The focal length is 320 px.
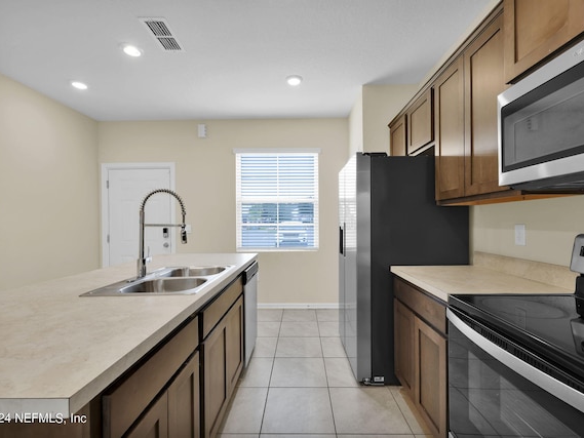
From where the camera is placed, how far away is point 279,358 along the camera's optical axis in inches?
111

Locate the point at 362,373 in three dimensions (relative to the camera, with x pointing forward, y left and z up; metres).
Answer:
(2.31, -0.52, -1.13)

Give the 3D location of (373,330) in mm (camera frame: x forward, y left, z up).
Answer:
(2270, -586, -805)

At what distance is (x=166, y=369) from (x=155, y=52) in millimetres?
2725

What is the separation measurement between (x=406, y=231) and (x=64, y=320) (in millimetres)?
1982

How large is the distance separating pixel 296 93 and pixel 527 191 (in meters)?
2.80

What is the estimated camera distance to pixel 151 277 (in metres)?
1.91

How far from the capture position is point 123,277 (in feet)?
6.11

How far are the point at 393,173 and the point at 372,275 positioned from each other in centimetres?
74

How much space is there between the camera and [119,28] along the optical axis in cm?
247

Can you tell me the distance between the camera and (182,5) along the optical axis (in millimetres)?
2189

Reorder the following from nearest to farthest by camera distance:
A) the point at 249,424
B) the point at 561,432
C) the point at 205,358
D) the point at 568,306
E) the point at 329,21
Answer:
the point at 561,432
the point at 568,306
the point at 205,358
the point at 249,424
the point at 329,21

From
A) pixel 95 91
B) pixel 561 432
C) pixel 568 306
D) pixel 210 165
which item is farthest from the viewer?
pixel 210 165

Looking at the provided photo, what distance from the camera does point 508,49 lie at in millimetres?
1353

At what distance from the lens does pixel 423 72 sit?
3143 millimetres

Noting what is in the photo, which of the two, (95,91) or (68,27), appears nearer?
(68,27)

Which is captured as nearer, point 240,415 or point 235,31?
point 240,415

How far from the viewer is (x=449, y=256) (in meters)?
2.25

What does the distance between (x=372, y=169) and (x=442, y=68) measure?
787mm

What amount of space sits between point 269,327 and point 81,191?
10.2 feet

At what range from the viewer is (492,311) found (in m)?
1.12

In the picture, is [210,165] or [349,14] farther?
[210,165]

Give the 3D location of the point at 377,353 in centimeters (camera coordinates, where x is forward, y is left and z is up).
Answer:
(228, -62, -97)
